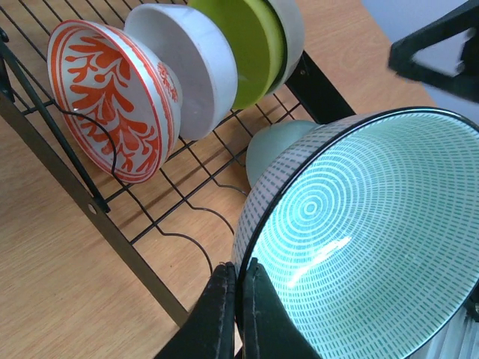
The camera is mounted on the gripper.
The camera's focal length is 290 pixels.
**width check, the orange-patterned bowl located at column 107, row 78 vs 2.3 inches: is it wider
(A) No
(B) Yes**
(B) Yes

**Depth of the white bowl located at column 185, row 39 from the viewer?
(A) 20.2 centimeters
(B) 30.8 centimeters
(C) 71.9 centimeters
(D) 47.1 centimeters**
(A) 20.2 centimeters

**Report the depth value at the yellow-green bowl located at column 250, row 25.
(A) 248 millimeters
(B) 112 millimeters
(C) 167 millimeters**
(A) 248 millimeters

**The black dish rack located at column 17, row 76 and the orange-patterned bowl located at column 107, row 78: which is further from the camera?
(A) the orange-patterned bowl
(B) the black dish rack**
(A) the orange-patterned bowl

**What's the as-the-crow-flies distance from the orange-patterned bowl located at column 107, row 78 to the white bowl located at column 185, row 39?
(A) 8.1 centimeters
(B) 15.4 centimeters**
(A) 8.1 centimeters

